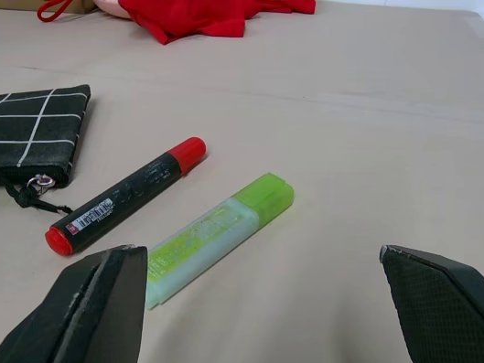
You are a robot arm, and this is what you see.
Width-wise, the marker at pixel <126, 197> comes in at 1.9 centimetres.
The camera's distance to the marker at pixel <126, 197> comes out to 20.7 centimetres.
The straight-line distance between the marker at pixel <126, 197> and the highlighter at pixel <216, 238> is 6.2 centimetres.
